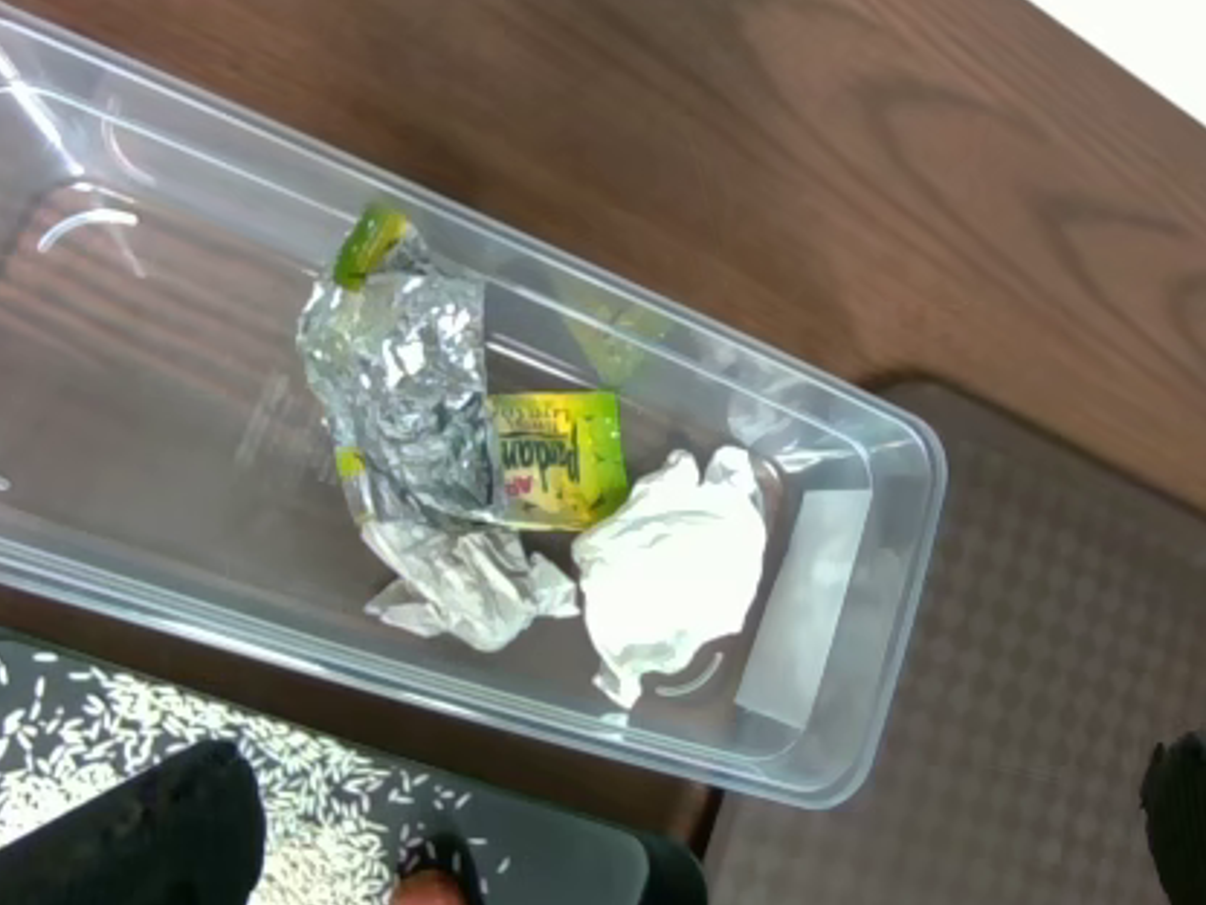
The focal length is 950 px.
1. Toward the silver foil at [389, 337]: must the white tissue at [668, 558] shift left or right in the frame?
Left.
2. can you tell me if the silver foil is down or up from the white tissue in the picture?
Up.
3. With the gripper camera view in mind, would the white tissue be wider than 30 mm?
Yes.
